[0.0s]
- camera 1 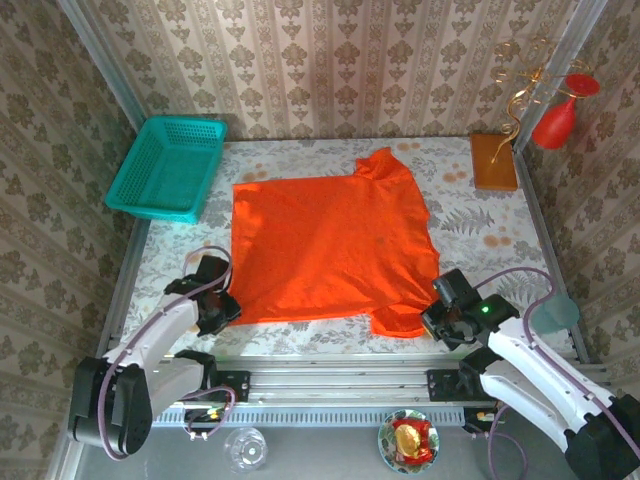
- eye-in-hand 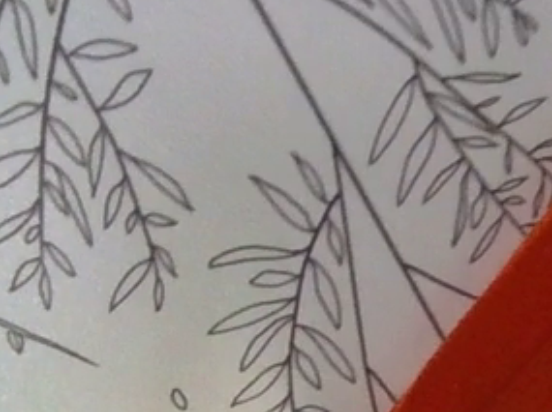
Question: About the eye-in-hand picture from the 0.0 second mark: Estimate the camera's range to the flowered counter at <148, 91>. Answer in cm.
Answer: 8.0

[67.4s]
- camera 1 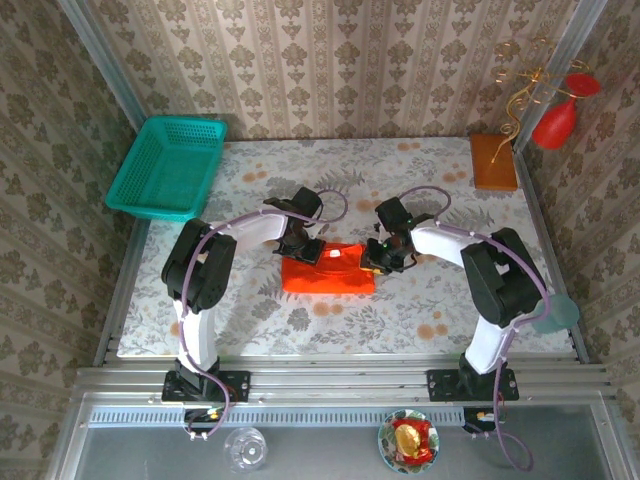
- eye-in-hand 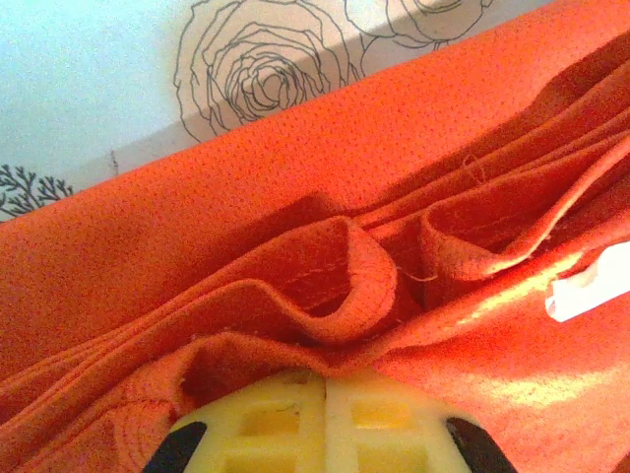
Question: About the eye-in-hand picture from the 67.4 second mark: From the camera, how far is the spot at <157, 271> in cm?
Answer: 7.7

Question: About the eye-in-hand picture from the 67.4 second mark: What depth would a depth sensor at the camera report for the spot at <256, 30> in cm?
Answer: 7.4

